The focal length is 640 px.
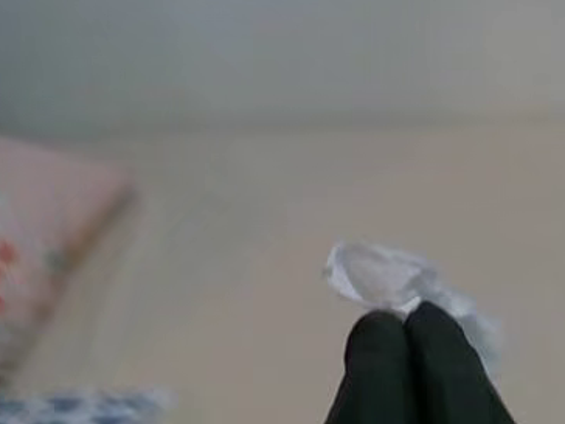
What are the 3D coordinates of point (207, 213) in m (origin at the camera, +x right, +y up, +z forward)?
(-0.107, -0.004, 0.947)

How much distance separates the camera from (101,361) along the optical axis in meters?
0.71

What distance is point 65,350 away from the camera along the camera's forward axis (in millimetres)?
730

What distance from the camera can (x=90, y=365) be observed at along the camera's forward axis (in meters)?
0.70

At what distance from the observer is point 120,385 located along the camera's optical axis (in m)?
0.67

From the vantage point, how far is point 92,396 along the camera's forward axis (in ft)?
2.13

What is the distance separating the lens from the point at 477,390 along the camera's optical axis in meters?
0.07

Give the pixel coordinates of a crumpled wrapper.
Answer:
(391, 283)

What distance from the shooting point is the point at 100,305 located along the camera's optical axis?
795 mm

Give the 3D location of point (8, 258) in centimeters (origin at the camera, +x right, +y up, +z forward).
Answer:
(-30.8, -5.4, 75.4)

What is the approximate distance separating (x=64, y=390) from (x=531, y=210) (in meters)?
0.64

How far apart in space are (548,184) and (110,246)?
645mm

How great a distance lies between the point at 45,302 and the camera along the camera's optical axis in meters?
0.78
